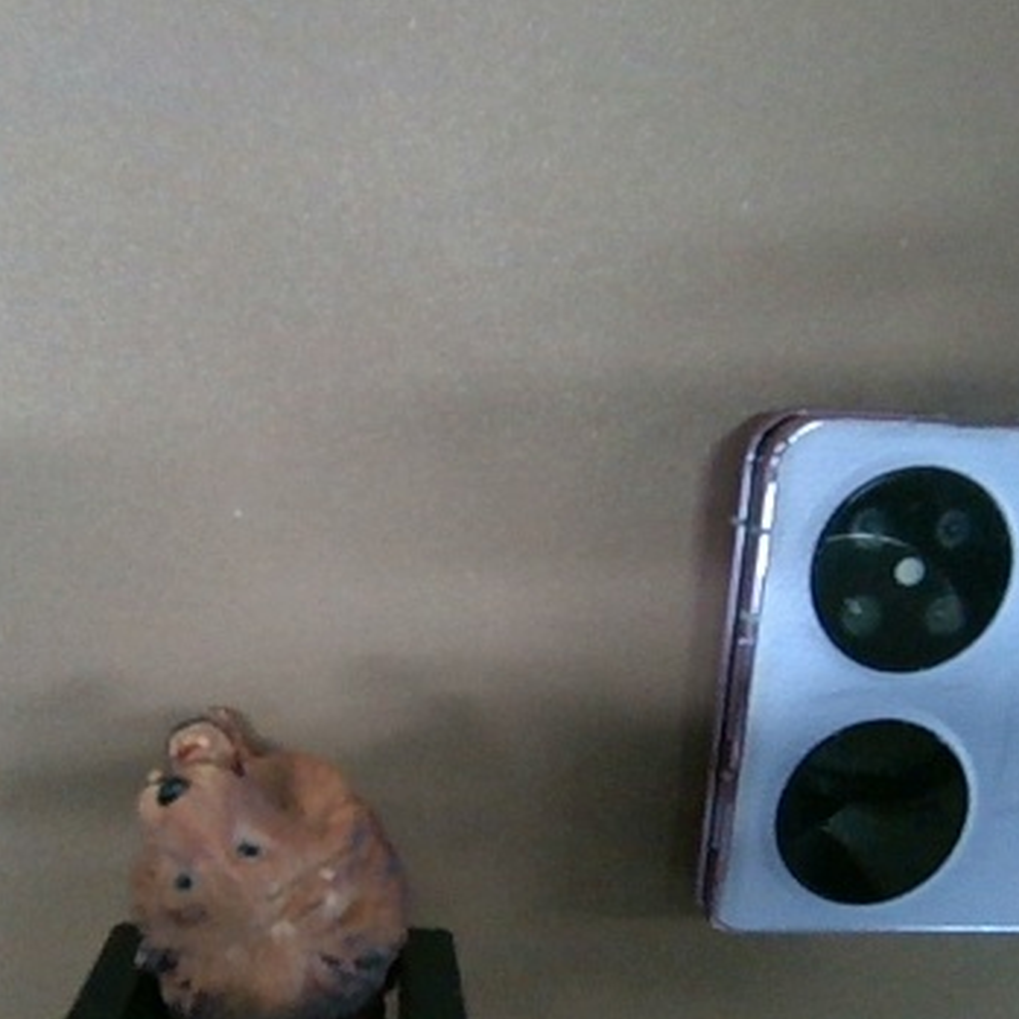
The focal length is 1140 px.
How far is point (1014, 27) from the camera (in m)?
0.171
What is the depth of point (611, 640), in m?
0.188
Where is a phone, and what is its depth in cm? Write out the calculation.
Pixel: (967, 602)
Opposite edges: (938, 931), (990, 425)
Span in the image = √((990 - 938)² + (931 - 425)²) = 509 px
Physical span ≈ 8.2 cm
Depth = focal length · physical span / span in the image = 1140 · 8.2 / 509 = 18.4 cm
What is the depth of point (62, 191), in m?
0.169
